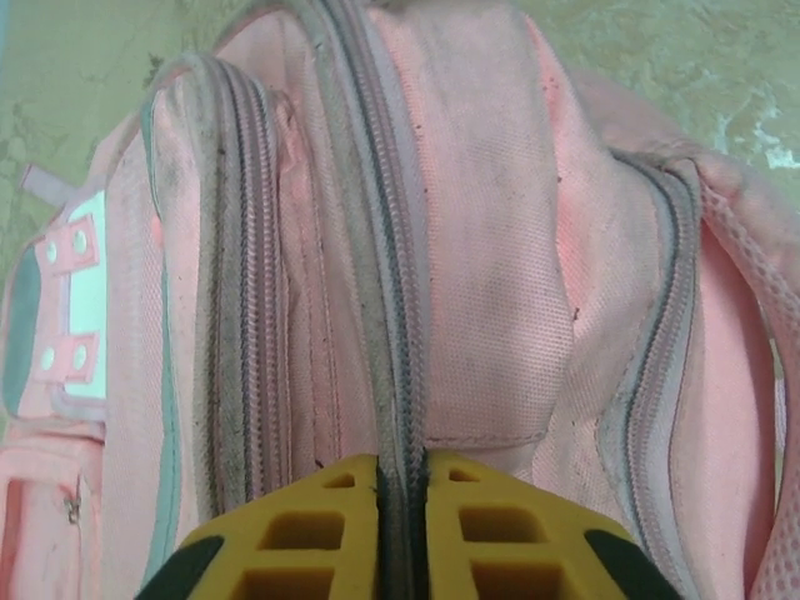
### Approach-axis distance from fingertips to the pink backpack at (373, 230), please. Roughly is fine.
2 cm or so.

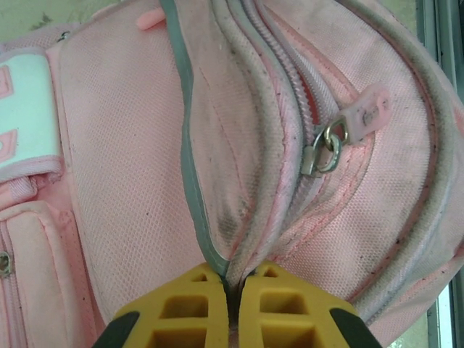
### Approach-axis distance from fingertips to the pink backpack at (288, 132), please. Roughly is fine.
1 cm or so.

